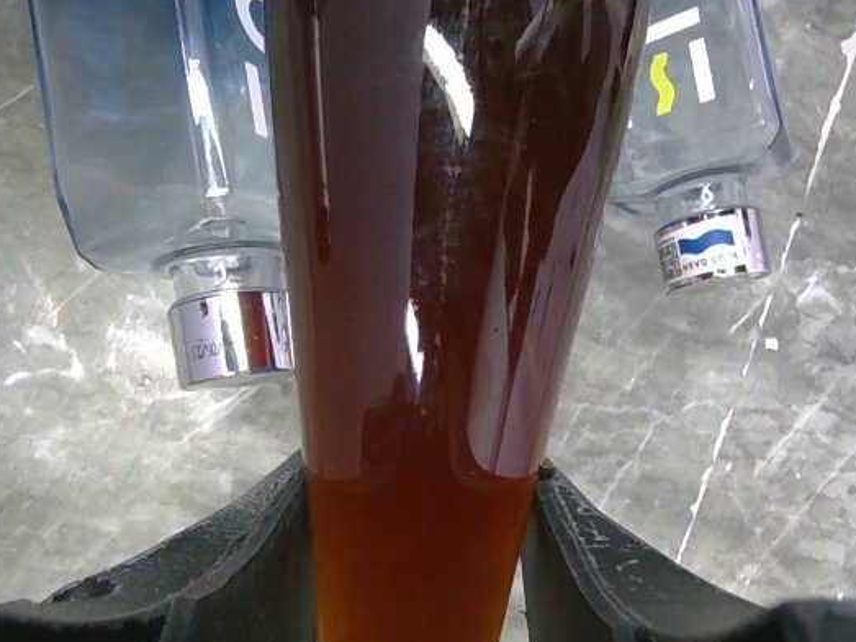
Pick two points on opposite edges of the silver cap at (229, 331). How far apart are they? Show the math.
Real size ≈ 2.5 cm
Endpoints: (226, 290), (235, 384)
Size in pixels = √((235 − 226)² + (384 − 290)²) = 94 px
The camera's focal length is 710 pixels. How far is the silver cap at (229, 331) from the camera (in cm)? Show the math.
Depth = focal length × real size / size in pixels = 710 × 2.5 / 94 = 18.9 cm
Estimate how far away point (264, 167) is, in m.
0.171
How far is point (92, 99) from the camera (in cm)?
17.3
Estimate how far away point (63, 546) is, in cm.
23.8
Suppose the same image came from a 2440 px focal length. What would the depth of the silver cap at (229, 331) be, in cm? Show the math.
Depth = focal length × real size / size in pixels = 2440 × 2.5 / 94 = 64.9 cm
